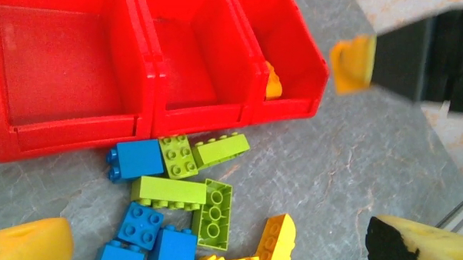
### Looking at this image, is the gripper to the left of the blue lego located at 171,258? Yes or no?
No.

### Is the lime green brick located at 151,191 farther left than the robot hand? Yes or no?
Yes.

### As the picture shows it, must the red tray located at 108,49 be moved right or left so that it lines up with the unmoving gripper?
right

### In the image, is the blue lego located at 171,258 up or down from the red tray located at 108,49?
down

